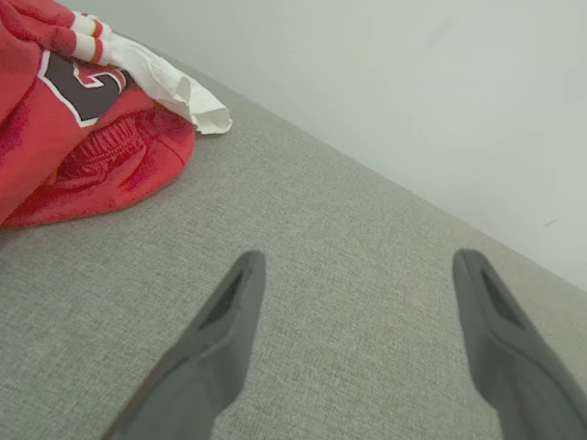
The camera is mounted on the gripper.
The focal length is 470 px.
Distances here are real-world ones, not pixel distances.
How far apart, point to point, are the point at column 215, row 395 and the point at column 381, row 52? -> 21.8 inches
Estimate how far the point at column 287, row 161 lies from the point at column 326, row 130 in the physical scene. -> 9.6 inches
Give me the depth of the point at column 287, row 161. -> 15.8 inches
In terms of depth, which comes first from the camera: the point at column 32, row 281 or the point at column 326, row 130? -> the point at column 32, row 281
Which has more distance from the camera: the point at column 312, row 428 or the point at column 531, row 271? -> the point at column 531, row 271
